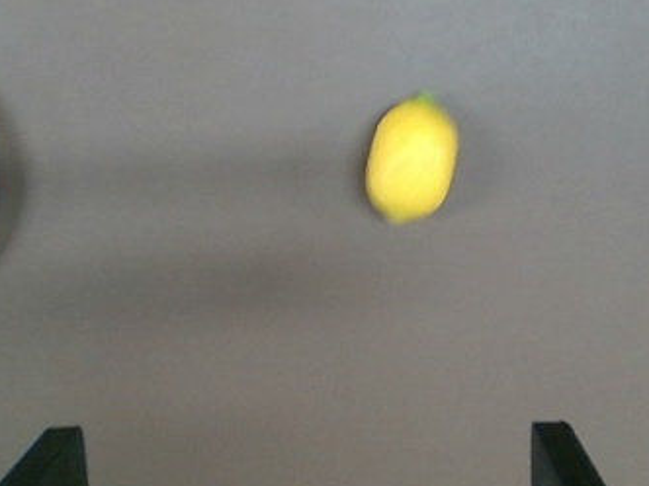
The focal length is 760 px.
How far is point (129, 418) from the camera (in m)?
0.601
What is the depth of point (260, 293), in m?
0.588
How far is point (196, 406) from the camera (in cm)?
59.8
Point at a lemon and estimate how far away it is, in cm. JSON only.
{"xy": [409, 170], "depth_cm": 50.9}
